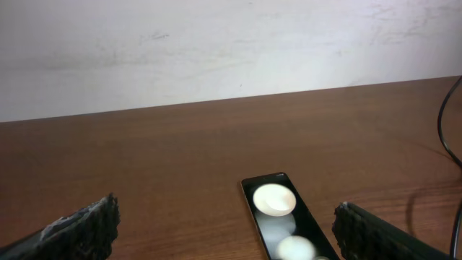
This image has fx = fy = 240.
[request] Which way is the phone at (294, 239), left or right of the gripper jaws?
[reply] Right, that's it.
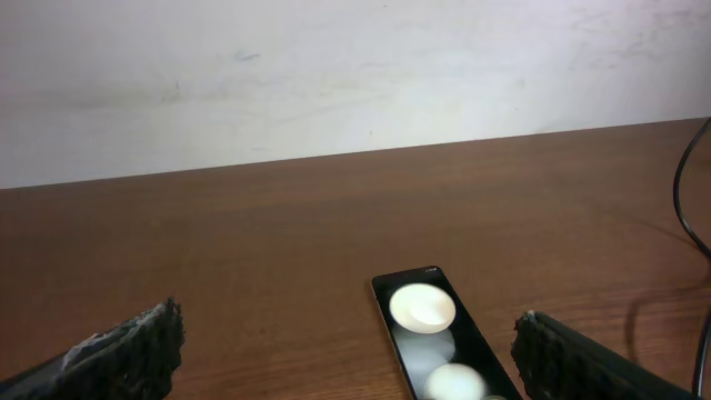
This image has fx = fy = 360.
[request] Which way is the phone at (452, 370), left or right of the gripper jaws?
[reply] Right, that's it.
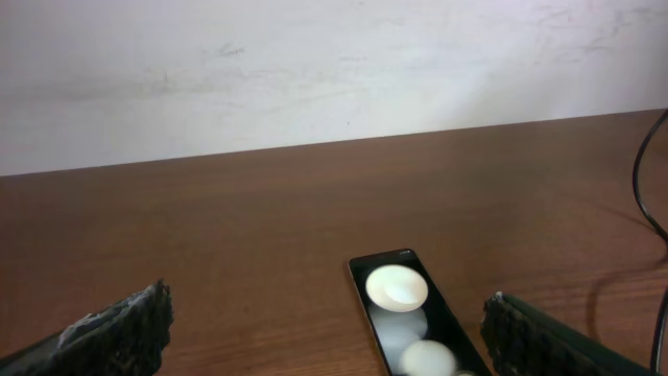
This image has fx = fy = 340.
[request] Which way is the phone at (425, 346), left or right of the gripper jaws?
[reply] Right, that's it.
